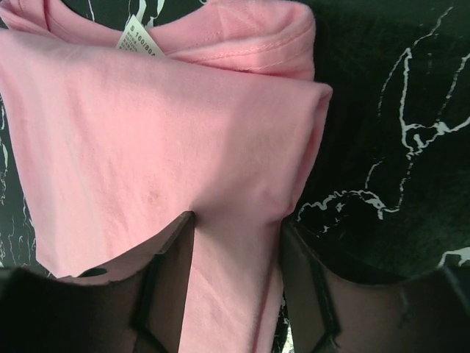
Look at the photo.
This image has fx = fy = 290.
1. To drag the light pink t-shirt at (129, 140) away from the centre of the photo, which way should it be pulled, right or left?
Left
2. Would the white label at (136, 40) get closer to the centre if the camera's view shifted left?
Yes
